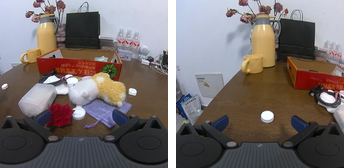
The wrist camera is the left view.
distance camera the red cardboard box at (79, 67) 336 millimetres
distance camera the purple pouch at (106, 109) 211 millimetres
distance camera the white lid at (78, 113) 193 millimetres
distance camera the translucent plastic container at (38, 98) 187 millimetres
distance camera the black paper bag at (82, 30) 617 millimetres
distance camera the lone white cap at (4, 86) 277 millimetres
